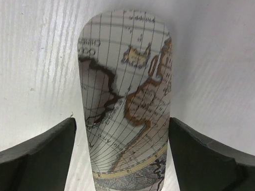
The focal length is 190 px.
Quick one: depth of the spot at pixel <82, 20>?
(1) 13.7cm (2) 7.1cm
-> (1) 13.7cm
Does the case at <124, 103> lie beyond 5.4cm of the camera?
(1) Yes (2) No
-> (1) Yes
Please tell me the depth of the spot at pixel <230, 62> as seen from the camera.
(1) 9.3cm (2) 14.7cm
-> (2) 14.7cm
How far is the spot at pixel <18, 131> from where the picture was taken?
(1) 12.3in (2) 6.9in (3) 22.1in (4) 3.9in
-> (2) 6.9in
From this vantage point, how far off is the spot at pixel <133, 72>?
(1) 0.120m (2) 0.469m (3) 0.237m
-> (1) 0.120m
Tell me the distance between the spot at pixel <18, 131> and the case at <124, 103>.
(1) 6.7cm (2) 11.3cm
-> (2) 11.3cm
